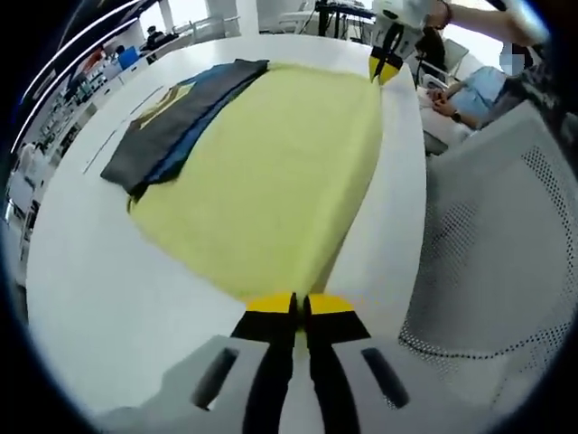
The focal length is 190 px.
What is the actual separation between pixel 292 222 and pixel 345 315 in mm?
82

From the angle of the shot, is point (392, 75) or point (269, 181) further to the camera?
point (392, 75)

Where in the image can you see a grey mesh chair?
(506,270)

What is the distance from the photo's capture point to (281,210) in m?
0.152

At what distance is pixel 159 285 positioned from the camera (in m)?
0.123

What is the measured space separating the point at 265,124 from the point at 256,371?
0.217 m

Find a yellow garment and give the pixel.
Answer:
(272, 173)

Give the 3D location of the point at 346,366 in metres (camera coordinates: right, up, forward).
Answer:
(0.016, -0.050, 0.045)

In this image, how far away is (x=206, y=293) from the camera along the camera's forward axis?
0.123 meters

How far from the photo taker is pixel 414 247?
0.460 feet

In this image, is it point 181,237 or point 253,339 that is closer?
point 253,339

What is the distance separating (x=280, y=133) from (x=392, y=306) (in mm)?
194

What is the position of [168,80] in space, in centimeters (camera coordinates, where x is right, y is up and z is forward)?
(-34.1, 34.7, 32.3)

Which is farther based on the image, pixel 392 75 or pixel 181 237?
pixel 392 75

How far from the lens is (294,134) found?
191mm

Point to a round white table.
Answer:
[81,299]

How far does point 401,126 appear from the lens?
0.678 ft

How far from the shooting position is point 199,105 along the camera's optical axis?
22.4 cm

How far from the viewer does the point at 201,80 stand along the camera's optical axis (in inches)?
10.77

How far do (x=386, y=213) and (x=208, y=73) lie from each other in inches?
16.37
